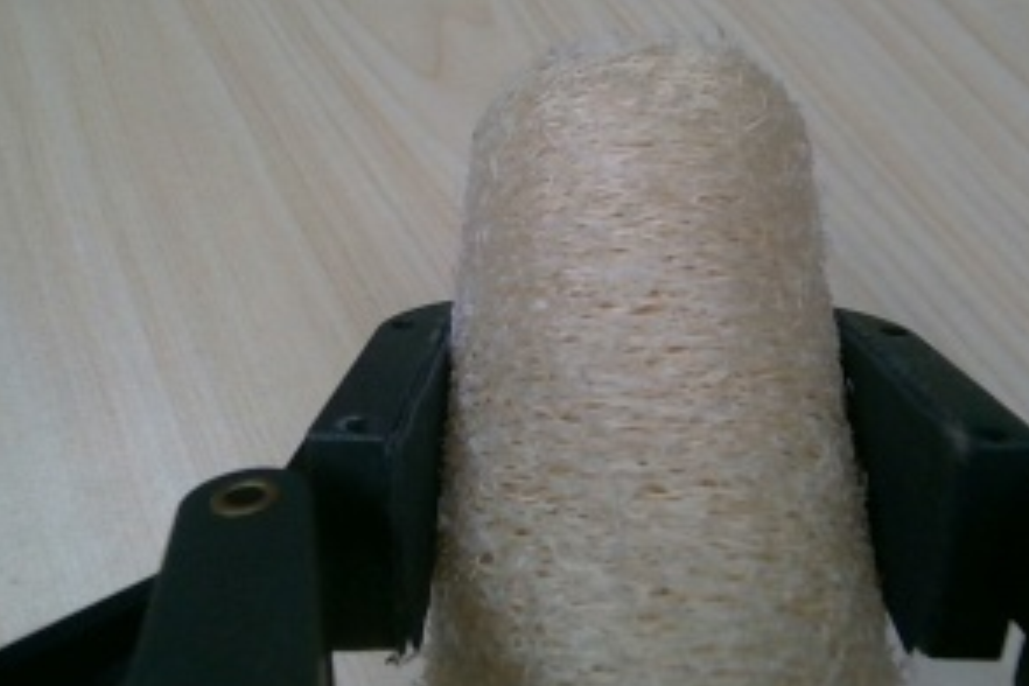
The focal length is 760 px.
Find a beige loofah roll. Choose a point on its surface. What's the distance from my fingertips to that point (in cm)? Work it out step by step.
Where the fingertips would meet: pixel (622, 348), depth ≈ 11.2 cm
Beige loofah roll: pixel (659, 593), depth ≈ 6.3 cm
Ahead = object depth - fingertip depth = 6.3 - 11.2 = -4.9 cm
Right of the fingertips ≈ -0.1 cm
Down from the fingertips ≈ 1.7 cm
Straight-line distance = sqrt(ahead^2 + right^2 + down^2) = sqrt((-4.9)^2 + (-0.1)^2 + 1.7^2) = 5.2 cm
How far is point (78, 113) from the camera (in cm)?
19.4
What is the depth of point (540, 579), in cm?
6.5
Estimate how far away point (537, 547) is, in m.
0.07
